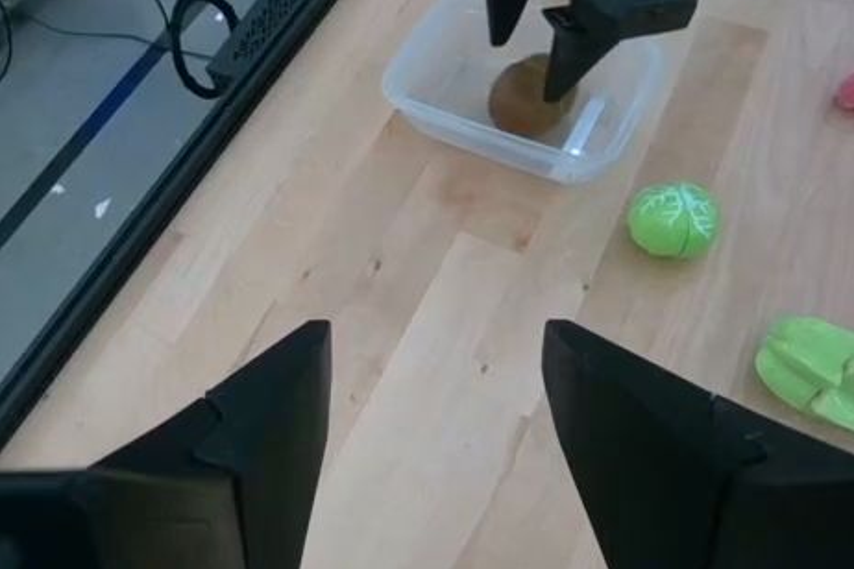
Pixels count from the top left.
Prompt: If the gripper were to line up with the brown kiwi, would it shift left or right?
Response: right

Prompt: What's the vertical misalignment between the gripper heading and the light green leafy vegetable near column 819, row 368, seen in the wrist cam? Answer in centimeters.
Response: down 10.3

Prompt: Relative to my fingertips, how far to the side is the light green leafy vegetable near column 819, row 368? Answer in centimeters.
Response: right 20.6

